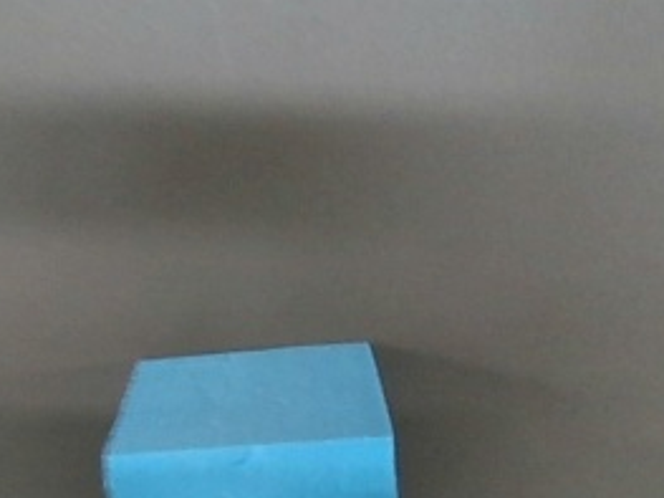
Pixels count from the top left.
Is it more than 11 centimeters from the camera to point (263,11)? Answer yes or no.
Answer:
yes
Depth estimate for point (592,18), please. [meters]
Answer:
0.236 meters
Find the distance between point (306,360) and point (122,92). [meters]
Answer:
0.080 meters
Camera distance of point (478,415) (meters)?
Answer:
0.265 meters
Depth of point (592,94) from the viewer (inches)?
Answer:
9.5 inches
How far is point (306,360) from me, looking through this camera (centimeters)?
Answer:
24.4 centimeters
